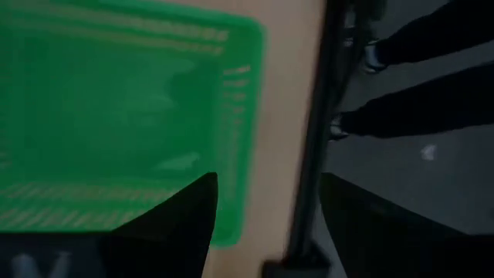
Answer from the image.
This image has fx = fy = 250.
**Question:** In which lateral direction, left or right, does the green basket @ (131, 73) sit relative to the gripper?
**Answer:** left

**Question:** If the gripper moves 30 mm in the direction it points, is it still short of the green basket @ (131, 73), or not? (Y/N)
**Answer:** Y

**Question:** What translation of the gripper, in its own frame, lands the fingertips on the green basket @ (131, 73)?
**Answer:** left 82 mm, up 42 mm, forward 60 mm

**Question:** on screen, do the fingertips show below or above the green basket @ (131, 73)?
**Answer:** below

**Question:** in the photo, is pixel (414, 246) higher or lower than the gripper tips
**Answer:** lower

